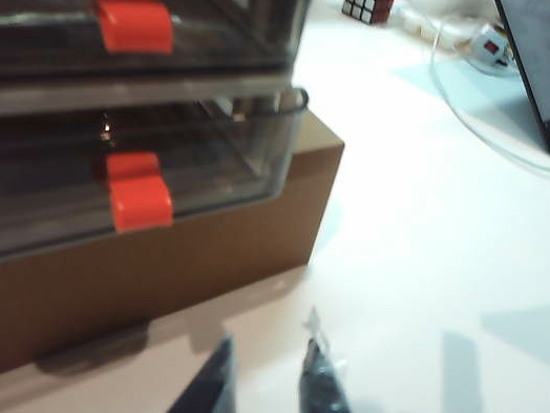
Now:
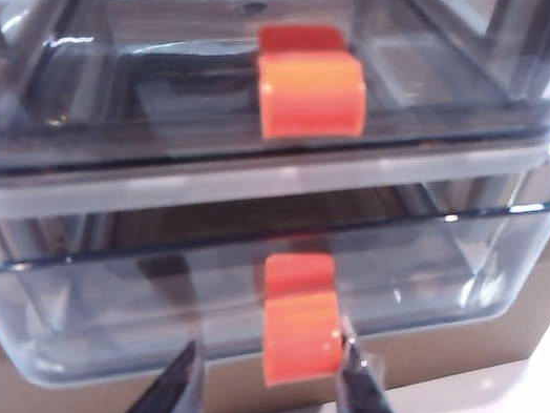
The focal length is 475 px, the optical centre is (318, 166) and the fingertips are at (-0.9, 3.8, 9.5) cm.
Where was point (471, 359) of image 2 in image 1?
[264, 265]
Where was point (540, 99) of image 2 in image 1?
[281, 49]
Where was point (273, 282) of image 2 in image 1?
[114, 172]
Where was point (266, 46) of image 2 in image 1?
out of view
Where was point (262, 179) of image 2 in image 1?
[101, 93]
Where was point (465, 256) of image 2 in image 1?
[250, 167]
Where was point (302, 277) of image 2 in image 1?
[135, 168]
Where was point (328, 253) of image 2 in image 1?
[152, 154]
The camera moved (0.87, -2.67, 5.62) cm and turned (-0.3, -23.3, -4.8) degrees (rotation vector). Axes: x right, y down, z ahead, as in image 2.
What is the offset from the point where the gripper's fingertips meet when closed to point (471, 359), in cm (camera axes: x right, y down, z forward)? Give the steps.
Same point in image 1: (264, 265)
Lens distortion: small
Corrected for the turn = (264, 265) rotated by (0.3, 23.3, 4.8) degrees = (453, 269)
Parallax in y = 269 - 359 = -90 px
Pixels from centre = 269 - 166 = 103 px
Depth = (focal length * move down - pixels from centre * move ahead) / parallax = (475 * (-2.67) - 103 * 5.62) / (-90) = (-1268.25 - 578.86) / (-90) = -1847.11 / (-90) = 20.5 cm
Right of the camera = (x - centre x) * depth / focal length = (471 - 318) * 20.5 / 475 = 6.6 cm
Down from the camera = (y - centre y) * depth / focal length = (359 - 166) * 20.5 / 475 = 8.3 cm
Offset = (right, down, depth) - fingertips = (6.6, 8.3, 20.5) - (-0.9, 3.8, 9.5) = (7.5, 4.5, 11.0) cm
Would the fingertips close on that exact spot? no
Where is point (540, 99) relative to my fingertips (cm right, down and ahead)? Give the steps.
Same point in image 1: (281, 49)
Lens distortion: small
Corrected for the turn = (281, 49) rotated by (0.3, 23.3, 4.8) degrees = (491, 45)
Parallax in y = 45 - 99 = -54 px
Pixels from centre = 45 - 166 = -121 px
Depth = (focal length * move down - pixels from centre * move ahead) / parallax = (475 * (-2.67) - (-121) * 5.62) / (-54) = (-1268.25 - (-680.02)) / (-54) = -588.23 / (-54) = 10.9 cm
Right of the camera = (x - centre x) * depth / focal length = (540 - 318) * 10.9 / 475 = 5.1 cm
Down from the camera = (y - centre y) * depth / focal length = (99 - 166) * 10.9 / 475 = -1.5 cm
Offset = (right, down, depth) - fingertips = (5.1, -1.5, 10.9) - (-0.9, 3.8, 9.5) = (6.0, -5.3, 1.4) cm
Would the fingertips close on that exact spot? no
